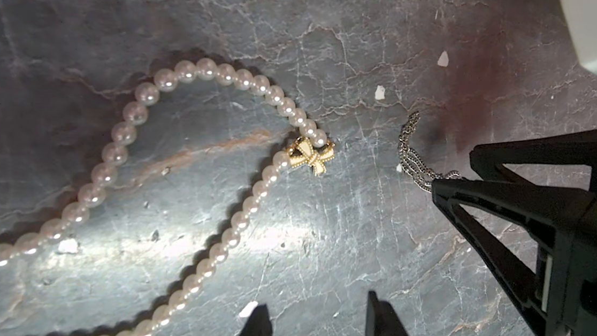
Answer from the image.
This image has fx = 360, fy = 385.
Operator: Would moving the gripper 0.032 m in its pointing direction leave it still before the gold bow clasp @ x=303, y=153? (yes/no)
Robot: Yes
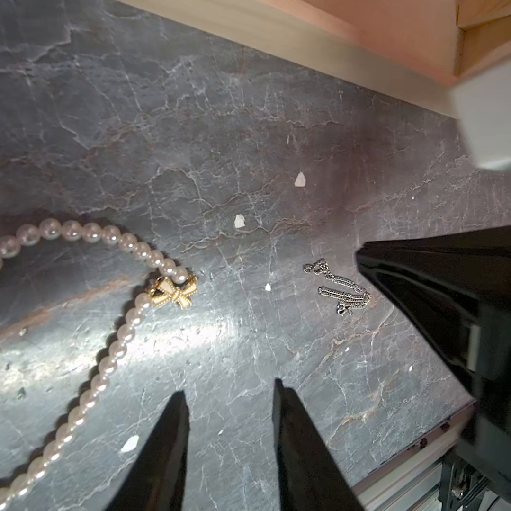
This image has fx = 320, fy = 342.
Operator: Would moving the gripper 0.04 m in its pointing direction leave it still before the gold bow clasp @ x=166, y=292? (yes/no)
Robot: Yes
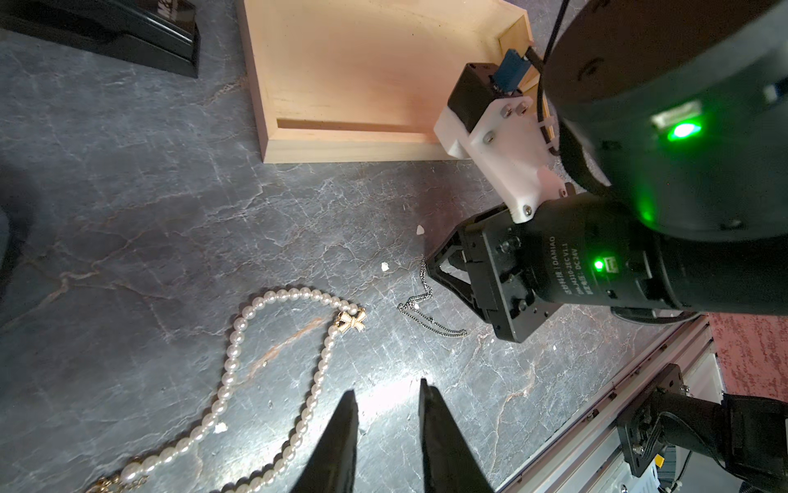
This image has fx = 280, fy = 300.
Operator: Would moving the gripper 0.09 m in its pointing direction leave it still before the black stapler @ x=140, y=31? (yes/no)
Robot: Yes
